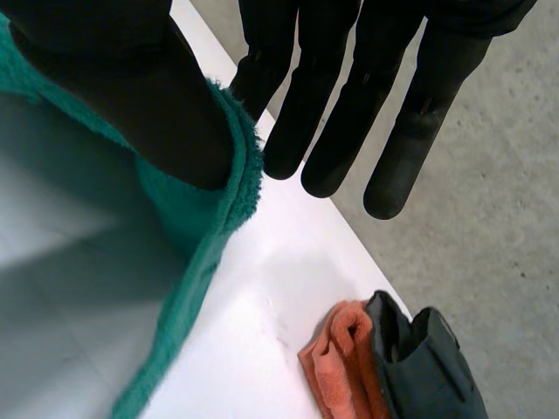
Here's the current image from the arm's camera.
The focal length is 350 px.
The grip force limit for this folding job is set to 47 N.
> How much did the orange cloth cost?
Can't tell from the photo.
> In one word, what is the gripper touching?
Cloth
> From this vantage point, how far off is the orange cloth located at (336, 362)? I need it in cm.
31.5
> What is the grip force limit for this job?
The grip force limit is 47 N.
> how far is the spot at (314, 228) from the spot at (249, 371) in real life
I need it in cm.
28.3
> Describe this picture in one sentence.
A black robotic hand with several fingers holds a green cloth over a white surface, with a folded orange cloth and a dark grey item lying nearby and a speckled grey floor beyond.
